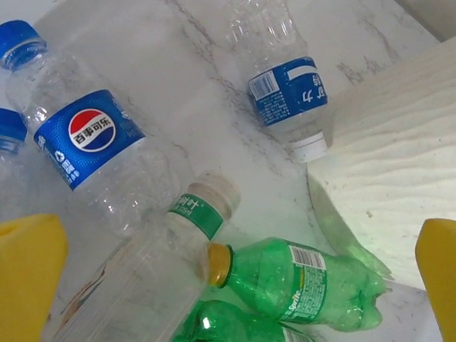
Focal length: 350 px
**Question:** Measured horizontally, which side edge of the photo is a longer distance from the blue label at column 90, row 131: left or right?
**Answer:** right

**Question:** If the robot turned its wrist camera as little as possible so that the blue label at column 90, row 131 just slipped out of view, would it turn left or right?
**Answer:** right

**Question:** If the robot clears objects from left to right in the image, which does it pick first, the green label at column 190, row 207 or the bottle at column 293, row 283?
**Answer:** the green label

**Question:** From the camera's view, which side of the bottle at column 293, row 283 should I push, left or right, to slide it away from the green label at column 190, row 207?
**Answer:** left

